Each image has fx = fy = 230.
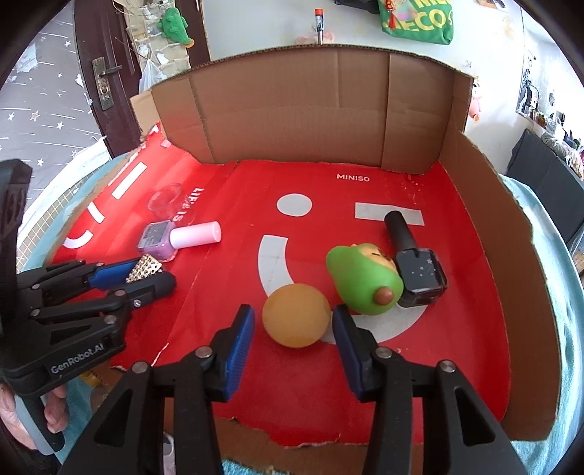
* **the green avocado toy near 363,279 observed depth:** 9.7cm
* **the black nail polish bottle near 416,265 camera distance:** 12.7cm
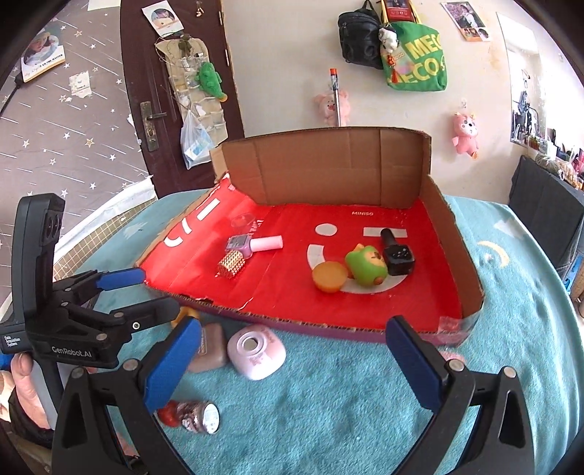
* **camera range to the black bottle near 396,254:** 23.5cm
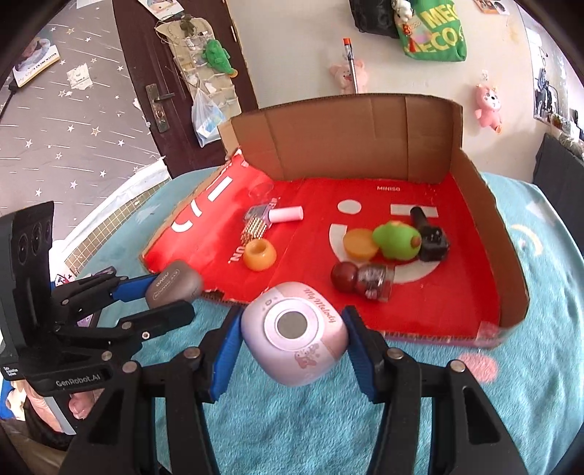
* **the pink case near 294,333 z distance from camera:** 9.4cm
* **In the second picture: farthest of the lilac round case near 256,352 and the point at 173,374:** the lilac round case near 256,352
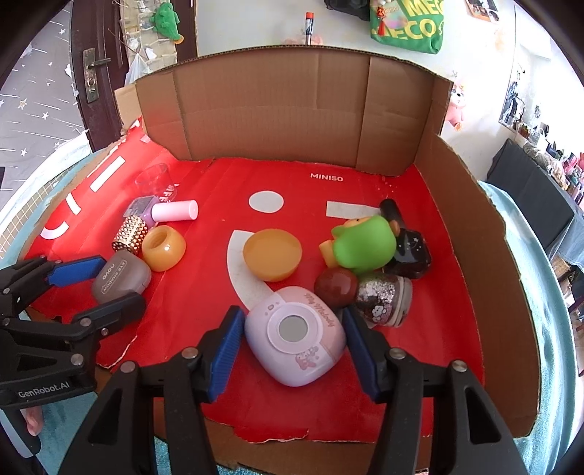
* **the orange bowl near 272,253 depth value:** 14.1cm
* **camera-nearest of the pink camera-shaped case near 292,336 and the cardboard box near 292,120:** the pink camera-shaped case
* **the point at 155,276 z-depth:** 14.5cm
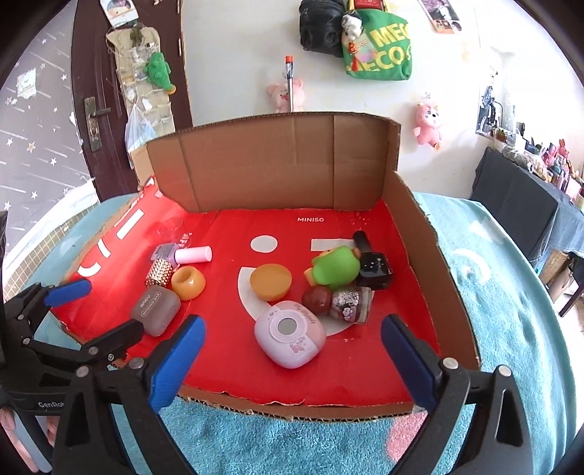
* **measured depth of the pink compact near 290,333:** 14.9cm
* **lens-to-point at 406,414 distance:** 8.5cm
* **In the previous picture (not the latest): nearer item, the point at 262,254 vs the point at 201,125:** the point at 262,254
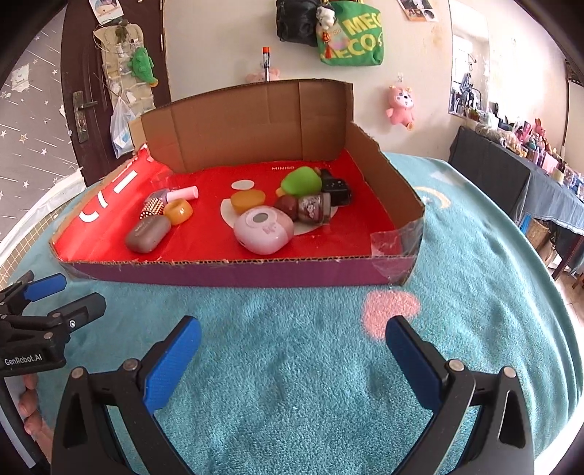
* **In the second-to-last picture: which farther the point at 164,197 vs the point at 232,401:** the point at 164,197
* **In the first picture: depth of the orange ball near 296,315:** 11.0cm
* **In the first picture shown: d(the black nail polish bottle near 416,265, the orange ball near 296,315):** 8.3cm
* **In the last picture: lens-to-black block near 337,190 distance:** 23.0cm
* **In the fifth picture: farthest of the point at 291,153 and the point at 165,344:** the point at 291,153
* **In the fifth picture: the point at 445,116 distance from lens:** 82.2cm
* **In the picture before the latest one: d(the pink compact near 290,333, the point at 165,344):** 8.9cm
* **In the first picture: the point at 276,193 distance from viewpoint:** 21.4cm
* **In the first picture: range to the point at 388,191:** 20.6cm
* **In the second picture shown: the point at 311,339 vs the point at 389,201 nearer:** the point at 311,339
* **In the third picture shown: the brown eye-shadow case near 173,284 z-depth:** 14.2cm
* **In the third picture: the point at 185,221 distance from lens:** 27.9cm
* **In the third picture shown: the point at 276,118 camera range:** 30.3cm
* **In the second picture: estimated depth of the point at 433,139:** 94.1cm
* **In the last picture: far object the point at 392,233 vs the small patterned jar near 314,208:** the small patterned jar near 314,208
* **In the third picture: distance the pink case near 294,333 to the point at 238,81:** 148.8cm
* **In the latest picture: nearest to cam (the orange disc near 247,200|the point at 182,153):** the orange disc near 247,200
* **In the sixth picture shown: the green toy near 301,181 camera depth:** 21.5cm
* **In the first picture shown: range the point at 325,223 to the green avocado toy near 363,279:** 9.6cm
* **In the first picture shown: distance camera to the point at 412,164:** 21.1cm
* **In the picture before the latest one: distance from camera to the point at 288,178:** 28.9cm
